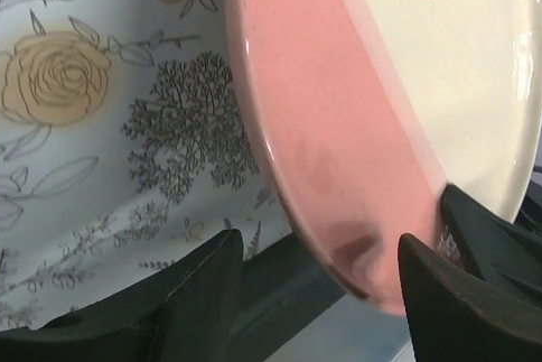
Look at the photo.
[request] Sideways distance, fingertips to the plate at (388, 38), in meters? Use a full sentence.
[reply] The off-center distance of the plate at (388, 38) from the gripper centerline is 0.024 m right.
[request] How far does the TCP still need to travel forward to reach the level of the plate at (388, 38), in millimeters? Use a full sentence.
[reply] Measured along the approach axis, the fingertips are short of the plate at (388, 38) by 55 mm.
